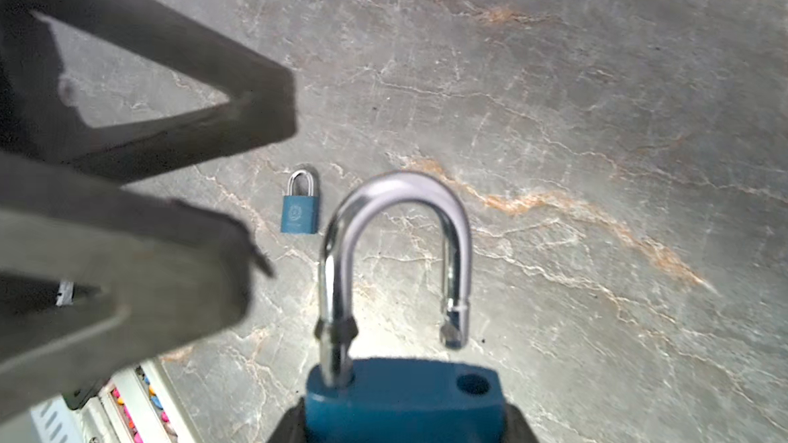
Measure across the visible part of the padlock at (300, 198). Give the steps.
Real span ≈ 4.5 cm
Edge pixels: (298, 233), (303, 168)
Span in the image = sqrt((303 - 298)^2 + (233 - 168)^2) = 65 px
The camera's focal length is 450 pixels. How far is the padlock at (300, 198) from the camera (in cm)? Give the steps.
Distance = focal length * real span / span in the image = 450 * 4.5 / 65 = 31.2 cm
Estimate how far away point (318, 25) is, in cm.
34.1
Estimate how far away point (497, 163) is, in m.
0.273
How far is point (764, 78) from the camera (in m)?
0.229
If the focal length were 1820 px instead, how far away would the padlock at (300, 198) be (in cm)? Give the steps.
Distance = focal length * real span / span in the image = 1820 * 4.5 / 65 = 126.0 cm
